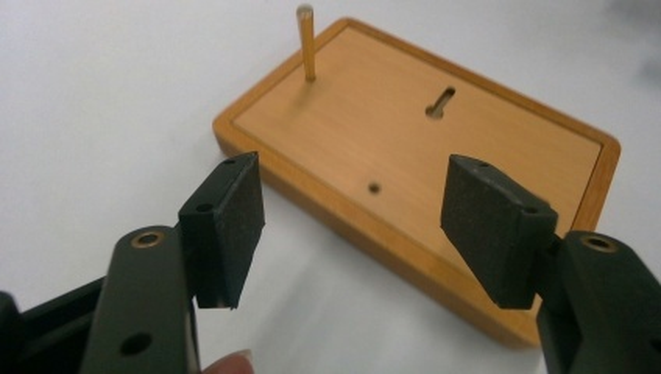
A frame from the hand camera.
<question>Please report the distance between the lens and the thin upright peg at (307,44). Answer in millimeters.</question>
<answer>The thin upright peg at (307,44) has a depth from the camera of 167 mm.</answer>
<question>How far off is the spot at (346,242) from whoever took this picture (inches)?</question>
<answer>The z-distance from the camera to the spot at (346,242) is 6.2 in.</answer>
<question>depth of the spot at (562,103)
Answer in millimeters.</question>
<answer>In camera coordinates, the spot at (562,103) has a depth of 208 mm.</answer>
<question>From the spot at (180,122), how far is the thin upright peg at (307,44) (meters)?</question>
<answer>The distance from the spot at (180,122) to the thin upright peg at (307,44) is 0.088 m.</answer>
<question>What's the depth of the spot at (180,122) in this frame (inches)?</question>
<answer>In this image, the depth of the spot at (180,122) is roughly 7.7 in.</answer>
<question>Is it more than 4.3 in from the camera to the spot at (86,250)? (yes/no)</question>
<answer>yes</answer>
